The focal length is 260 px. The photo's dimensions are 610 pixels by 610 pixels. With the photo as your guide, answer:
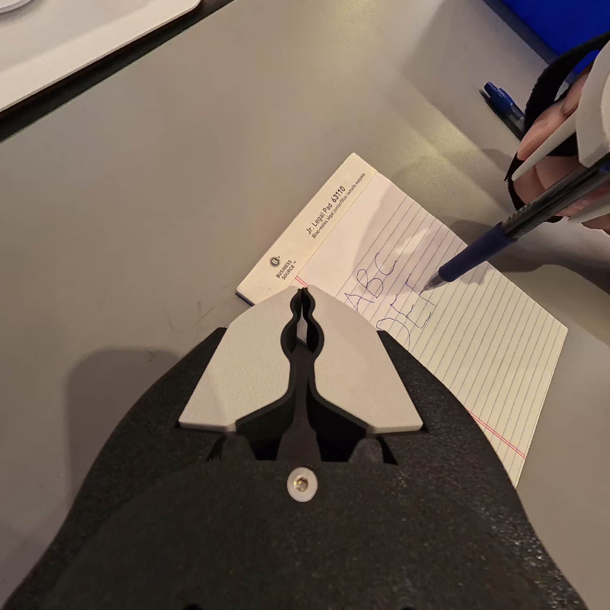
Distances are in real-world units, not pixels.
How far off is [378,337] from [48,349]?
0.484ft

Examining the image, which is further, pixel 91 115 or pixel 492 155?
pixel 492 155

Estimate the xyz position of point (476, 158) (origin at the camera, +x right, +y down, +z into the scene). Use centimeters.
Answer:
(14.0, -12.0, 20.9)

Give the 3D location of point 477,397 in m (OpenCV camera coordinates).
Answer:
(0.110, 0.059, 0.163)

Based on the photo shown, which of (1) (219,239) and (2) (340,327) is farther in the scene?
(1) (219,239)

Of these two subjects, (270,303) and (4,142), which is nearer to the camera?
(270,303)

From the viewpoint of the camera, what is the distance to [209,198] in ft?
0.495

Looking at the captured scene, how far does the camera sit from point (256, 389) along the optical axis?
7.3 cm

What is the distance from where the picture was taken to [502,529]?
0.155 ft

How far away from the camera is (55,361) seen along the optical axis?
0.386 feet

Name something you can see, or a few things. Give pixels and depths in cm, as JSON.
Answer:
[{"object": "white lined notepad", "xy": [478, 346], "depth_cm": 17.1}, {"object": "pen", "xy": [475, 254], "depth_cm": 12.9}]

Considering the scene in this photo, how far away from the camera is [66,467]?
4.37 inches

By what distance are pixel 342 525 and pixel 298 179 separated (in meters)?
0.173

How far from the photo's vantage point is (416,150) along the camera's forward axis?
7.72 inches

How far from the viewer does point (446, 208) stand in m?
0.191

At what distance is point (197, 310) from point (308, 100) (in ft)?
0.547

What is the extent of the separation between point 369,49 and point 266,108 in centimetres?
11.2

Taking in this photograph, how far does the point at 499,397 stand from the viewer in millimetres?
167
